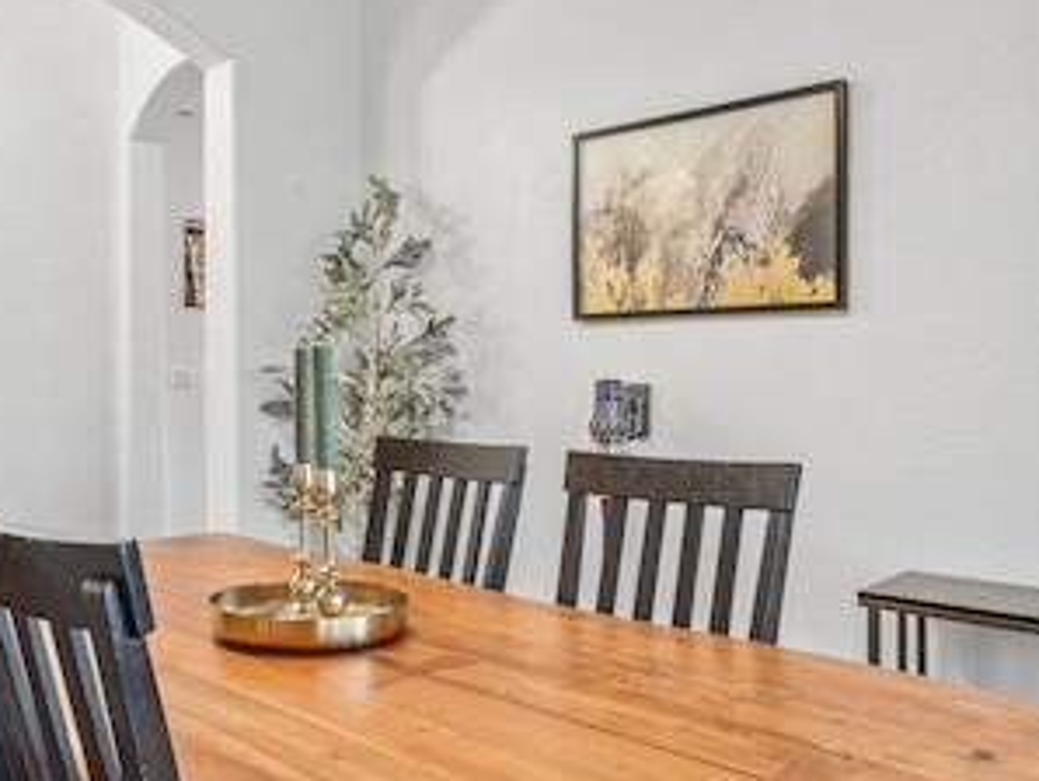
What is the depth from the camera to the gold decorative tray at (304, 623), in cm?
159.9
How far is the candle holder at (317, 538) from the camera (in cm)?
169.2
